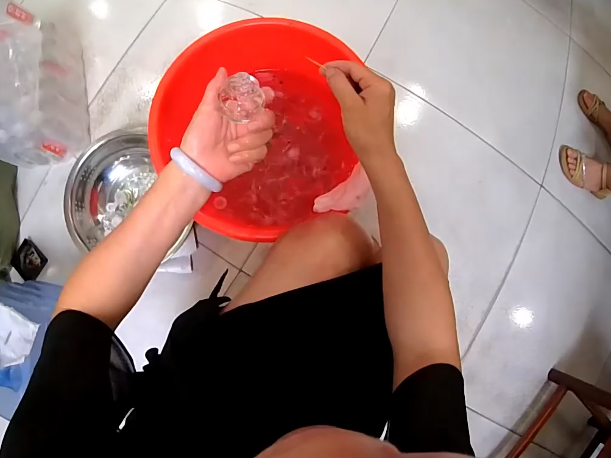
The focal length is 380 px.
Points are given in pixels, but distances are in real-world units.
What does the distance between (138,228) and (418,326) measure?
29.9 centimetres

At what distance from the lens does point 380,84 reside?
0.329 metres

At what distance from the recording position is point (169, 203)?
351 mm

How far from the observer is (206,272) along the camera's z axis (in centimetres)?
81.8

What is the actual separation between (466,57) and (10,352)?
121.6 cm

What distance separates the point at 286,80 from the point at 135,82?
1.456 ft

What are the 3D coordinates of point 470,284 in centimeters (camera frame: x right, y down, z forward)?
(40.7, 13.6, 83.9)

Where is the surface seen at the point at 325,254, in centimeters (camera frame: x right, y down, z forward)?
(2.3, 2.9, 42.6)

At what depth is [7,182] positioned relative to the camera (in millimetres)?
759

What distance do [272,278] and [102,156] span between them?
0.563m

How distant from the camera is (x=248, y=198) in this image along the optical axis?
71.7 cm

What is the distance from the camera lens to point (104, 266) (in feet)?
1.095

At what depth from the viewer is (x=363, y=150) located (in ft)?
1.129

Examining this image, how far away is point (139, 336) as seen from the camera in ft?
2.831

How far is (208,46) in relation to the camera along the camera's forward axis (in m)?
0.519

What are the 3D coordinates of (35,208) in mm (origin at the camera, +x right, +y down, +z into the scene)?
(-708, -46, 804)
